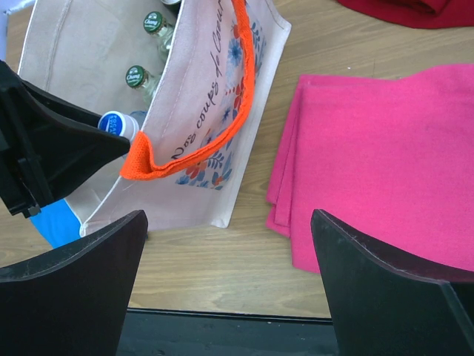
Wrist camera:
- Does the bottle at <157, 26> fall inside the left half of the frame?
- Yes.
- To slide the pink cloth at <375, 152> away from the centre of the photo, which side of it should I push, right or left?
- Left.
- Suppose the orange handle at <138, 167> moved straight down the image without any sideways drift. Would it end up in the left half of the frame?
- Yes.
- Pushing a blind up over this picture from the bottom, which disappears first: the bottle at <157, 26> or the orange handle at <138, 167>?
- The orange handle.
